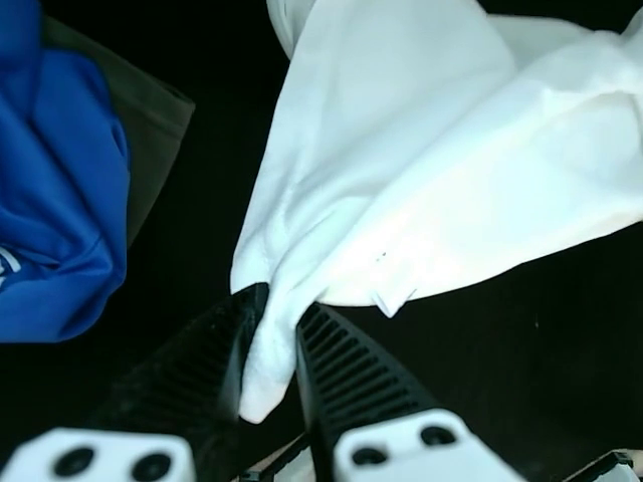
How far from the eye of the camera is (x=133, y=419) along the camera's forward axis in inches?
3.12

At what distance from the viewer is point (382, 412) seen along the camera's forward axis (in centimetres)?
8.4

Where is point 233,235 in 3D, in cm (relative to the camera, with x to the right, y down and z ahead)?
(-4.9, -0.4, 25.2)

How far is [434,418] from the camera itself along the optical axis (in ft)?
0.260

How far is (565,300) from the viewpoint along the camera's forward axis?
27.4 centimetres

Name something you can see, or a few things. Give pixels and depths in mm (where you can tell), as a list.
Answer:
- dark garment (152, 132): 233 mm
- blue shirt (50, 201)
- white shirt (422, 151)

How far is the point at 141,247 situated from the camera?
0.251 metres

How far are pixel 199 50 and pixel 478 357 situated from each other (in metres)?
0.235

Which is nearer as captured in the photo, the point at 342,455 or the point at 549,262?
the point at 342,455

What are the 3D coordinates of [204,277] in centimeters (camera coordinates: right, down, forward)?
(-6.6, 2.0, 25.7)

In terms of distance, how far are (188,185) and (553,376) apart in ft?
0.820

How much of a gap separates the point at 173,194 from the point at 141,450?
0.190m

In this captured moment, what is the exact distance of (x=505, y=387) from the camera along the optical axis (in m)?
0.288

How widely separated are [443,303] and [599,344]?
0.105 m

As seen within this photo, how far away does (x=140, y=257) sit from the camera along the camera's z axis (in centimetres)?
25.2

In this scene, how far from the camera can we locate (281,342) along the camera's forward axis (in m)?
0.123

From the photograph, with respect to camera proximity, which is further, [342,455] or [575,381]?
[575,381]
